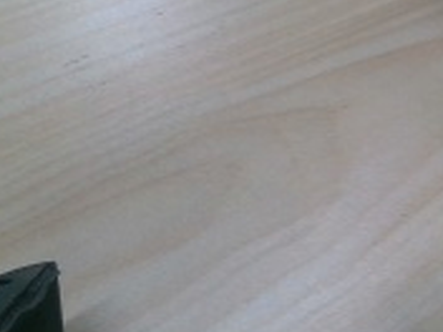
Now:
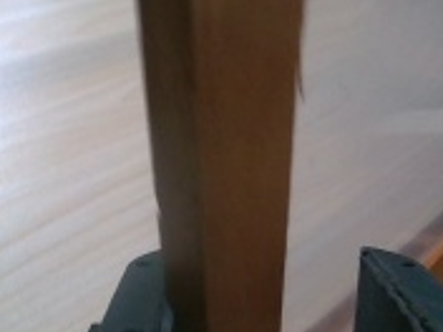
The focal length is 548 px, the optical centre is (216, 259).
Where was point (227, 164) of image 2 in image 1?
moved
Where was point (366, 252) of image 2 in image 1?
on the gripper
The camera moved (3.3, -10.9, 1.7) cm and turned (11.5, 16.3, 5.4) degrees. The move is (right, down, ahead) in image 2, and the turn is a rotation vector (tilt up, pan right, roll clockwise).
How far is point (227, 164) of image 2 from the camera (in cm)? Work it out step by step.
Match in image 1: it moved, so can't triangulate
Estimated depth ≈ 6.6 cm
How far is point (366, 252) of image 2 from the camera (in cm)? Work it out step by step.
Match in image 1: it moves with the camera, so can't triangulate
Estimated depth ≈ 9.9 cm
